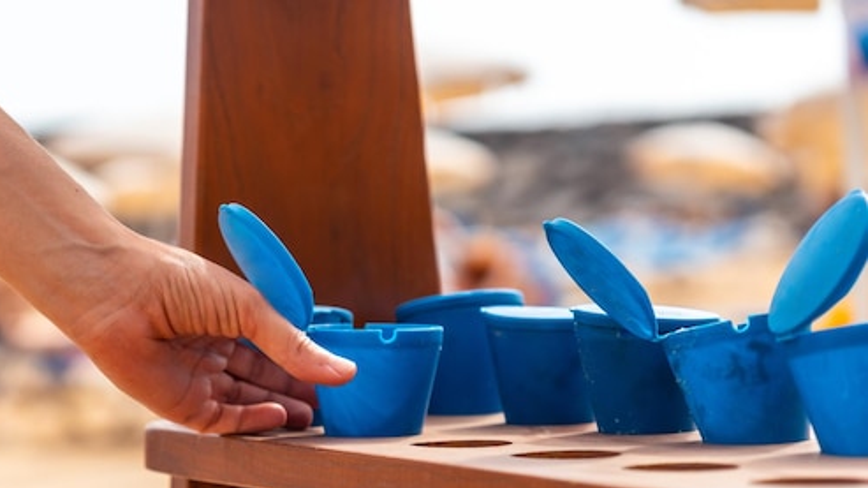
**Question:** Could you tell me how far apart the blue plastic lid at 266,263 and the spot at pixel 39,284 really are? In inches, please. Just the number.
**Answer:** 5.1

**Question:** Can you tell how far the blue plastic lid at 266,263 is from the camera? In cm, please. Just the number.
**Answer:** 105.4

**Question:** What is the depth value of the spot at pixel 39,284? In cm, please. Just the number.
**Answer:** 107.9

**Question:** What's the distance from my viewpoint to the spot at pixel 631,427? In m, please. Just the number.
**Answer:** 1.034

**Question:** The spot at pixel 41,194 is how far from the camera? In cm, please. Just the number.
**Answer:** 107.1

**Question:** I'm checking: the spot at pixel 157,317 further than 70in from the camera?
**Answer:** No.

